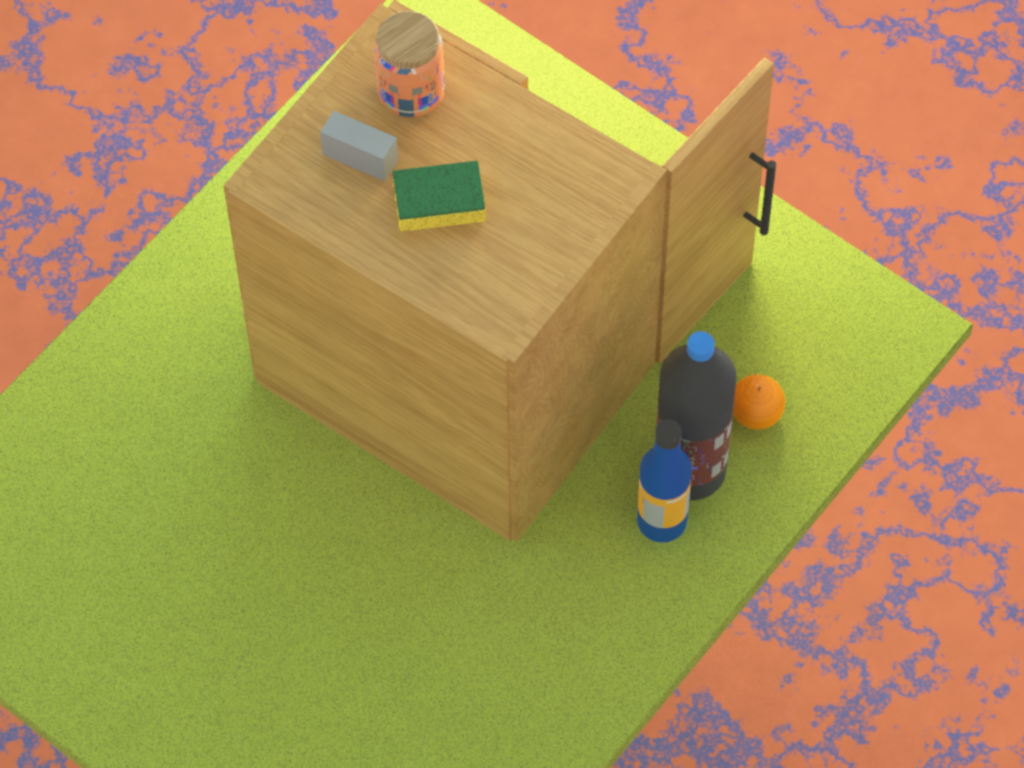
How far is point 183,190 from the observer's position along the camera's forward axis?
16.846 feet

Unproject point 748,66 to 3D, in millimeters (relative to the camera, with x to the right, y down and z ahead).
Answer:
(373, -501, 5235)

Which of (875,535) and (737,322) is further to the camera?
(875,535)

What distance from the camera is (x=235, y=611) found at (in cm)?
391.6

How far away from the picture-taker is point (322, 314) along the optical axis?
3771 mm

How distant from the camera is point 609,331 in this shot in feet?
12.532

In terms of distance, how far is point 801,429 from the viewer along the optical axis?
402.4 cm

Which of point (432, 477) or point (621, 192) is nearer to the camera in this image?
point (621, 192)

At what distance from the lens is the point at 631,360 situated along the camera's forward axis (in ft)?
13.023

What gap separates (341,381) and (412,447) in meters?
0.116

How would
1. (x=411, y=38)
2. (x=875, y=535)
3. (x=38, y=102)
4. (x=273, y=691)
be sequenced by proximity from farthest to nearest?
1. (x=38, y=102)
2. (x=875, y=535)
3. (x=273, y=691)
4. (x=411, y=38)

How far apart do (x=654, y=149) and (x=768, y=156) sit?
0.967 metres

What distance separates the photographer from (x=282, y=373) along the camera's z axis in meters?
3.986

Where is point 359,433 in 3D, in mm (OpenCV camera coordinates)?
(-183, 59, 3984)

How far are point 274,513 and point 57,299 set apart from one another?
1.178 m

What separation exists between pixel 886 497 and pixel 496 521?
1.100m

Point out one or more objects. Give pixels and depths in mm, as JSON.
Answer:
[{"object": "block", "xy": [359, 146], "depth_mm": 3638}, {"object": "sponge", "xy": [439, 195], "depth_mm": 3625}]

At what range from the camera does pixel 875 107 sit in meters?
5.197
